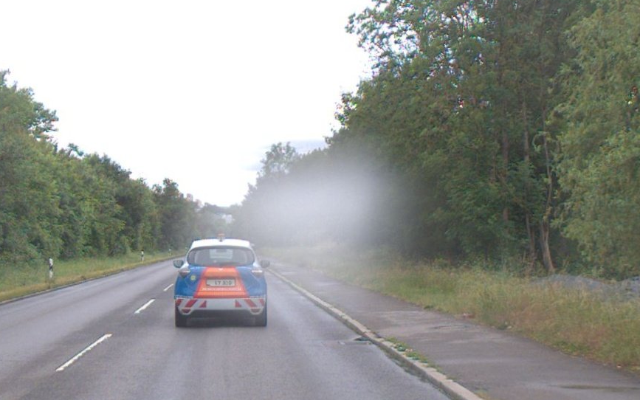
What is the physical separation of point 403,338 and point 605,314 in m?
3.49

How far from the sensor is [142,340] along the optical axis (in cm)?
1823

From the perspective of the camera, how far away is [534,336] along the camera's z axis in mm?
16815

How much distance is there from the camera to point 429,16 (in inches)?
1539

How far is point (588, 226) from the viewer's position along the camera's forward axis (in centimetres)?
1960

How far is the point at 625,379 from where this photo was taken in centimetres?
1251

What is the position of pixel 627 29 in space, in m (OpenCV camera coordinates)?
(4.63, -2.45, 18.54)

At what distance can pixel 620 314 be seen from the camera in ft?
46.9

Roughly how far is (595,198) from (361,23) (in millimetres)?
33193

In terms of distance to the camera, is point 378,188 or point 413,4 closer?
point 413,4

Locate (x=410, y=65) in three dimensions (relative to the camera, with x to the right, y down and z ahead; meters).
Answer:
(3.14, -4.49, 42.40)

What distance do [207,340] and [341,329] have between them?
3.50 metres

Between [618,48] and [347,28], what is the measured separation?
99.2 ft

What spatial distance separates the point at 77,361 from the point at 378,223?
4672 centimetres

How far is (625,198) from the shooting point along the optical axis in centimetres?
1676

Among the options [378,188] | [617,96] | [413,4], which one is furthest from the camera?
[378,188]

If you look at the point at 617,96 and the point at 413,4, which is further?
the point at 413,4

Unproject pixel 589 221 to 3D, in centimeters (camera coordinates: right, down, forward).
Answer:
(426, 34, 1934)

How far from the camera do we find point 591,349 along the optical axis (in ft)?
48.3

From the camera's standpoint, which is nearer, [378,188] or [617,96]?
[617,96]

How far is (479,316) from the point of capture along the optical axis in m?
21.6

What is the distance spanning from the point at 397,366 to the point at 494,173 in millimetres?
29382

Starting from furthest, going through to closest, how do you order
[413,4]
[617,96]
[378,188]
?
1. [378,188]
2. [413,4]
3. [617,96]
